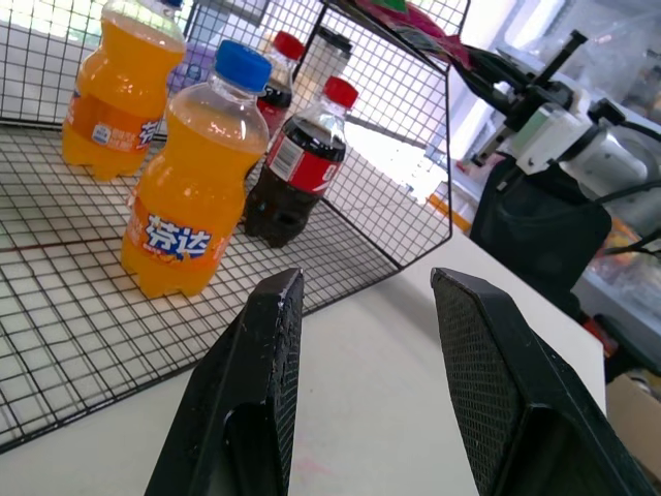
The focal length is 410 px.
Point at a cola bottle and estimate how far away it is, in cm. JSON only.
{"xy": [301, 171], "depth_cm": 33.2}
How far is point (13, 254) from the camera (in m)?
0.23
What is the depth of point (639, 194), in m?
0.35
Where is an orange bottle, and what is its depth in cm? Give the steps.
Pixel: (190, 202)
Opposite edges: (151, 297), (248, 47)
Size in the image = √((248 - 151)² + (297 - 47)²) = 268 px
Physical size ≈ 15.8 cm
Distance = focal length · physical size / size in the image = 410 · 15.8 / 268 = 24.2 cm
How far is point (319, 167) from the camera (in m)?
0.33
